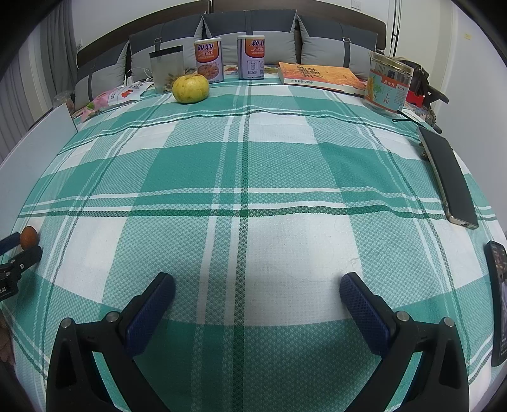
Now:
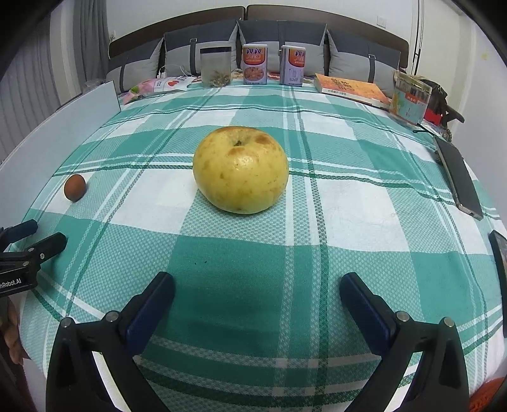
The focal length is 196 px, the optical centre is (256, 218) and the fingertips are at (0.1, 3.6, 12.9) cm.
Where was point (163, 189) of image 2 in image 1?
[90, 245]
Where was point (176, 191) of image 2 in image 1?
[100, 248]
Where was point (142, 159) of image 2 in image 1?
[78, 203]
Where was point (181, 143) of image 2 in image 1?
[112, 179]
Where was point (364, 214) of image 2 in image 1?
[309, 270]
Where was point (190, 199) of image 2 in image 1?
[110, 259]
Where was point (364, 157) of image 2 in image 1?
[323, 169]
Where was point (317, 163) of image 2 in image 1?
[254, 191]
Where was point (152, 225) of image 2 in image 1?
[82, 290]
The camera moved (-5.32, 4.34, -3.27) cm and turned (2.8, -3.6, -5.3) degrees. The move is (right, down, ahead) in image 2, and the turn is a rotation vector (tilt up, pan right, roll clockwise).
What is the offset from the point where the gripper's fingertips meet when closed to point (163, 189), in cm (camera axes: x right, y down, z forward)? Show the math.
Match in image 1: (90, 245)
Lens distortion: too large to triangulate
Estimated depth ≈ 16.4 cm
Right of the camera ≈ -8.5 cm
Down from the camera ≈ -2.6 cm
From the fingertips = (right, down, depth) - fingertips = (-8.5, -2.6, 16.4) - (0.1, 3.6, 12.9) = (-8.6, -6.2, 3.5) cm
If I closed now, would that point be between the fingertips? no
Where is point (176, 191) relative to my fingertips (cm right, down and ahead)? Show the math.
Match in image 1: (100, 248)
Lens distortion: too large to triangulate
Estimated depth ≈ 16.1 cm
Right of the camera ≈ -7.0 cm
Down from the camera ≈ -2.3 cm
From the fingertips = (right, down, depth) - fingertips = (-7.0, -2.3, 16.1) - (0.1, 3.6, 12.9) = (-7.1, -5.9, 3.2) cm
If I closed now, would that point be between the fingertips? no
